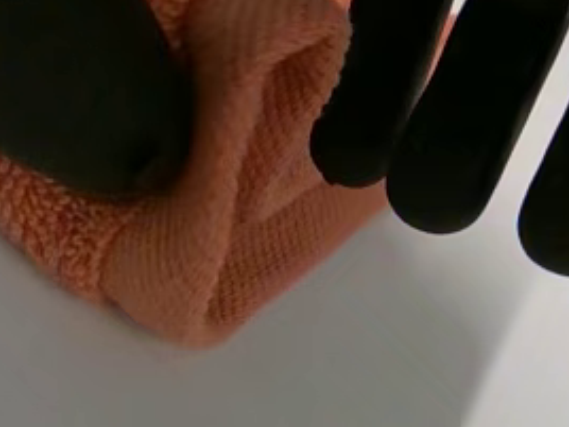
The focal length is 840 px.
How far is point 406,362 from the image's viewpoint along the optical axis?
152 mm

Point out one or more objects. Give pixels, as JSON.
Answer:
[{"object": "orange towel", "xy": [230, 173]}]

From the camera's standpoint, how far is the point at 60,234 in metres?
0.117

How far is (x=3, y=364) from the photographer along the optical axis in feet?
0.363

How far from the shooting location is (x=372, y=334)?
0.500 ft

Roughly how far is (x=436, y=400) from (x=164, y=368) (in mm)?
53

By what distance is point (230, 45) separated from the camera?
9.9 centimetres

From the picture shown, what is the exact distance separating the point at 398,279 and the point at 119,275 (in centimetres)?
6.9

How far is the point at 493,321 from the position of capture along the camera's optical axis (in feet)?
0.576

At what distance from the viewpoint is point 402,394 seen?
0.145m

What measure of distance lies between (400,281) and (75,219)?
0.245 ft

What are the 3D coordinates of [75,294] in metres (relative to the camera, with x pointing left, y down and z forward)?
(0.030, 0.012, 0.122)

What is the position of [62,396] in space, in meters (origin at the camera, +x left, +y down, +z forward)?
(0.029, 0.024, 0.112)

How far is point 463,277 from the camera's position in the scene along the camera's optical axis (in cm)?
18.2
